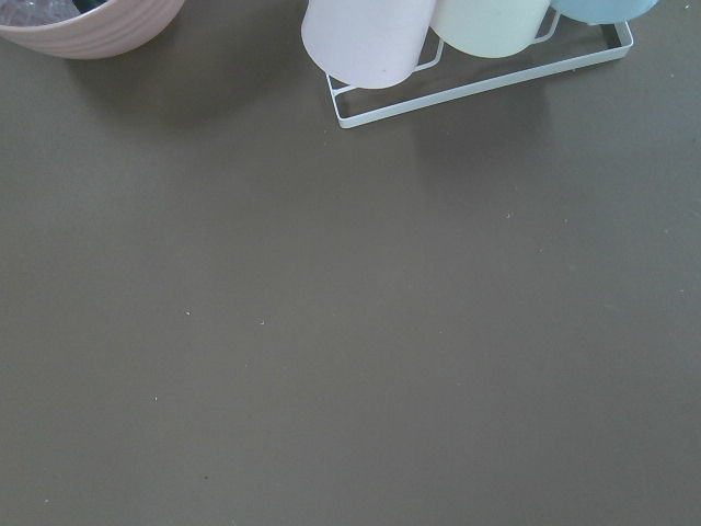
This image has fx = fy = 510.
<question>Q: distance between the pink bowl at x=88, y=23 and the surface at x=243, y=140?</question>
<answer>Best guess: 12.8 centimetres.</answer>
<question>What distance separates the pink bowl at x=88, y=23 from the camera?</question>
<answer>34.0 centimetres, roughly.</answer>
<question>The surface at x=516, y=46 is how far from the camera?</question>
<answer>That's 30.4 centimetres.</answer>
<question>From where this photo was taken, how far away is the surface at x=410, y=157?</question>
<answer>38.9 centimetres.</answer>
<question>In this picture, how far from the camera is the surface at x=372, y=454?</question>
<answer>Somewhere near 35.3 centimetres.</answer>
